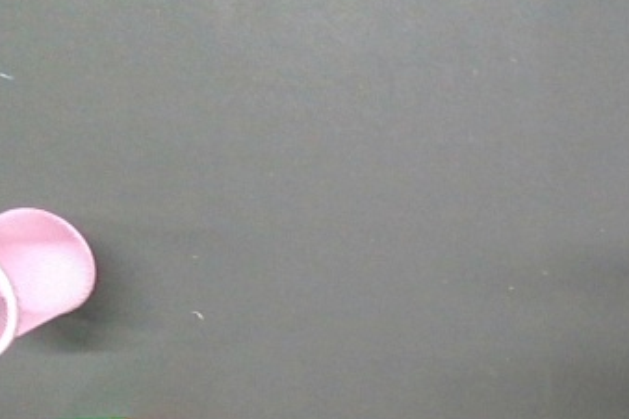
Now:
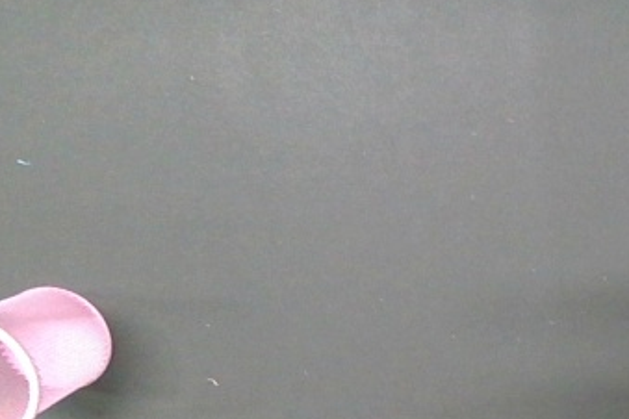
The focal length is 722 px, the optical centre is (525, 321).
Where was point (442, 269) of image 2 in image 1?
[436, 212]
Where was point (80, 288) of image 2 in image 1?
[63, 211]
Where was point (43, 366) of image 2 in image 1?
[23, 288]
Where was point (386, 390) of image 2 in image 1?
[374, 332]
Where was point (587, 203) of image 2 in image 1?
[588, 150]
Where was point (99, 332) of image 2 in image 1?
[82, 258]
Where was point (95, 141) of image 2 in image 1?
[81, 58]
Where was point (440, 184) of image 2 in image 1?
[438, 123]
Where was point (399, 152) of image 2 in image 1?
[398, 87]
